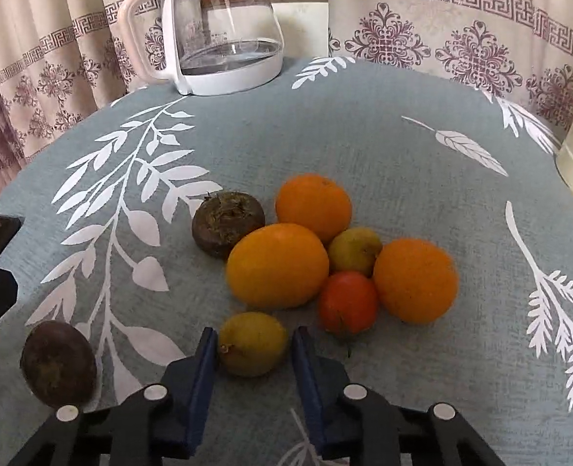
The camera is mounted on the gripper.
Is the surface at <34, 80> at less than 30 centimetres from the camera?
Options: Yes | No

No

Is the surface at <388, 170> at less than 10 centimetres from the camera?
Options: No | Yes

No

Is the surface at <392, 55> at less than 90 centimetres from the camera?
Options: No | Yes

Yes

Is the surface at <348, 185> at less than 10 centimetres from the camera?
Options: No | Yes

No

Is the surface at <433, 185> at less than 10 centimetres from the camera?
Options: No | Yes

No

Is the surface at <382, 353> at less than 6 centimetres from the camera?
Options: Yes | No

No

